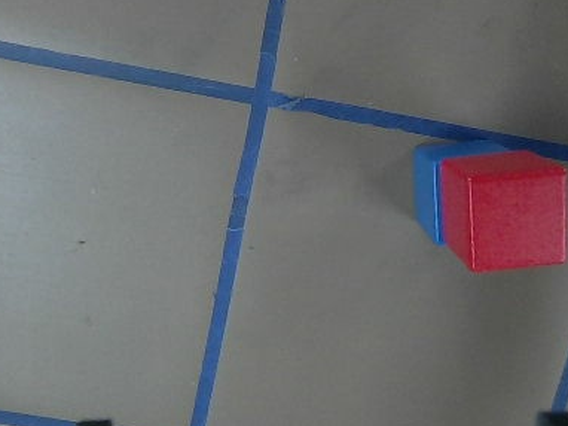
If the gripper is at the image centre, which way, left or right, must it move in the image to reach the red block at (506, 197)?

Right.

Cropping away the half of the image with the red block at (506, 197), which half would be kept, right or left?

Left.

